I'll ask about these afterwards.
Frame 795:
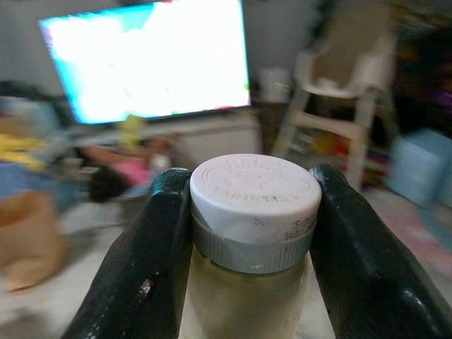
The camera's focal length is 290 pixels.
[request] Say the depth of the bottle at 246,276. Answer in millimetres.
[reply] 72
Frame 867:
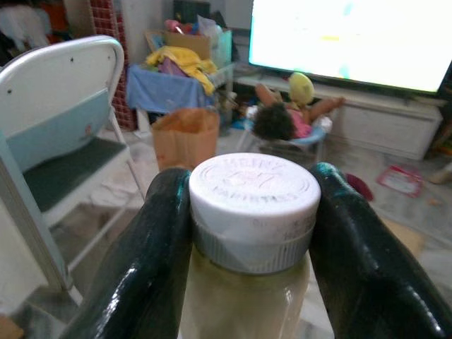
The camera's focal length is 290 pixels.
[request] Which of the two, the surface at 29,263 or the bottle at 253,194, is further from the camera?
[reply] surface at 29,263
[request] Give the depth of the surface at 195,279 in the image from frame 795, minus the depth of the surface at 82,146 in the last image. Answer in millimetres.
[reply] -835
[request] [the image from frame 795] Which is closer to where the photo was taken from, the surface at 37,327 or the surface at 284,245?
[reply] surface at 284,245
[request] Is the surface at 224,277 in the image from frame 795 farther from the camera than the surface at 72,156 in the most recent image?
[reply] no
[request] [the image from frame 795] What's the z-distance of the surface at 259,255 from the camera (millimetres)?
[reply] 69
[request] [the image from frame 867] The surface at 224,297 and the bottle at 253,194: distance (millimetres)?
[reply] 30
